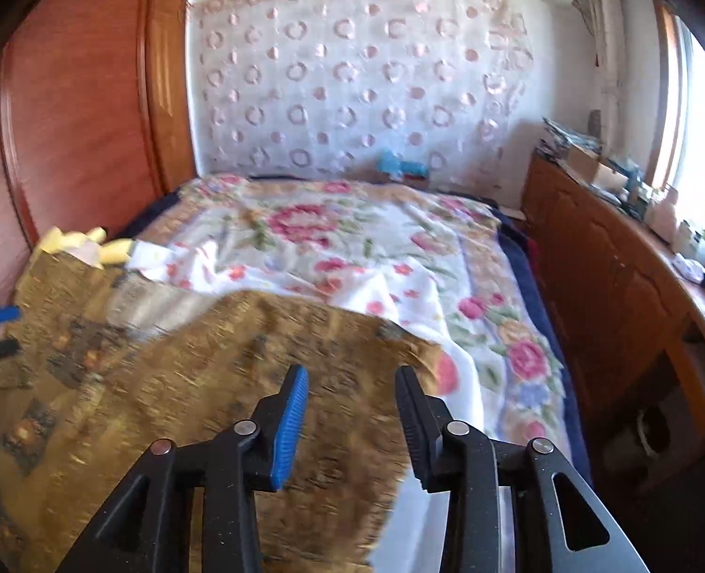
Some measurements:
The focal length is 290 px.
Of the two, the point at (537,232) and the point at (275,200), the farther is the point at (537,232).
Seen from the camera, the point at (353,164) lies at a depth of 186.7 centimetres.
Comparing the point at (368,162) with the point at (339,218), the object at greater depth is the point at (368,162).
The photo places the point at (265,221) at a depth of 92.9 centimetres.
